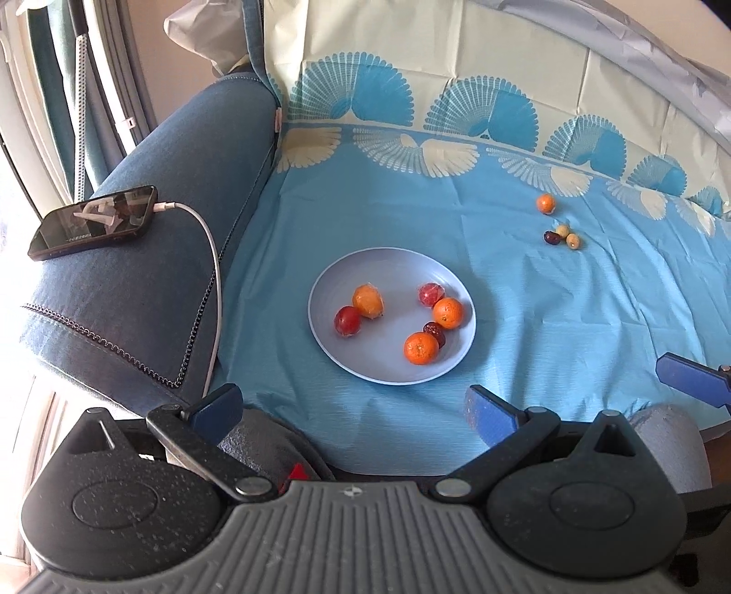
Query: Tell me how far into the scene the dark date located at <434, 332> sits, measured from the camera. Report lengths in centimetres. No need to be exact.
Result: 38 cm.
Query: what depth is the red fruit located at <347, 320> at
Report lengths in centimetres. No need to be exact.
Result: 38 cm.
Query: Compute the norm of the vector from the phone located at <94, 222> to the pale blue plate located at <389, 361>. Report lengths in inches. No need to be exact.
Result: 14 in.
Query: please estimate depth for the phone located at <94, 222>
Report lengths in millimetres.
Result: 266 mm.
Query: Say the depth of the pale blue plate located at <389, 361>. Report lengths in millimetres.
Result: 372 mm.
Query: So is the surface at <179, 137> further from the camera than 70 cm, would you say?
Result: No.
